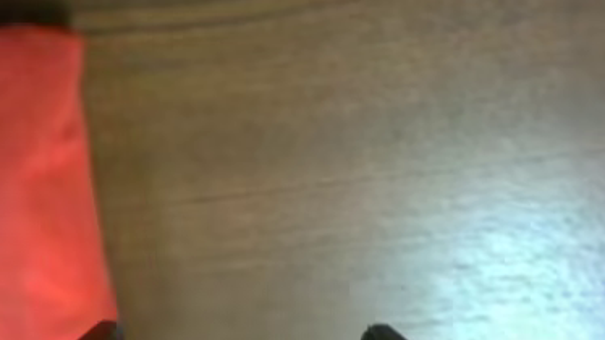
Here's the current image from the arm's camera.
checking depth order, the surface at 18,313 or the surface at 426,174 nearer the camera?
[1] the surface at 18,313 [2] the surface at 426,174
[1] the surface at 18,313

please estimate depth for the surface at 549,157
[1] 23 cm [2] 34 cm [3] 49 cm
[1] 23 cm

Estimate the distance from the camera to the surface at 469,151.
[1] 6 cm [2] 3 cm [3] 23 cm [4] 12 cm
[3] 23 cm

What is the distance between the camera and the surface at 588,269?
[1] 25 cm [2] 52 cm
[1] 25 cm

Does the surface at 549,212 appear closer to the camera than the surface at 75,264 in this picture?
[1] No [2] Yes
[1] No

